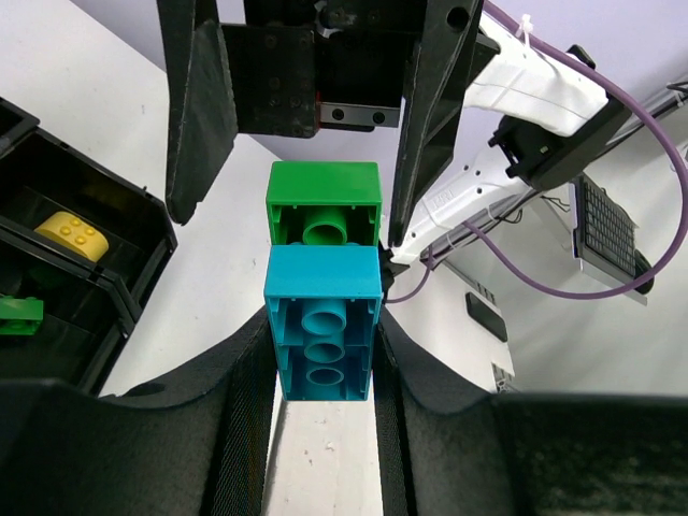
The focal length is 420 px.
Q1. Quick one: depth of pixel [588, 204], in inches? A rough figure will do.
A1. Roughly 28 in.

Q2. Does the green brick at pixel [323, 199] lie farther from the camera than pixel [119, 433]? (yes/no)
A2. yes

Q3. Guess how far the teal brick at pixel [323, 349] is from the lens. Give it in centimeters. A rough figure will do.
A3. Maybe 14 cm.

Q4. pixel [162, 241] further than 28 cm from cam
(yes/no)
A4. yes

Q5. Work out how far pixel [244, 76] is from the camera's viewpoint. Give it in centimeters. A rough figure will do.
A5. I'd say 19 cm.

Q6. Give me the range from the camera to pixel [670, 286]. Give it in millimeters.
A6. I'd say 1149 mm.

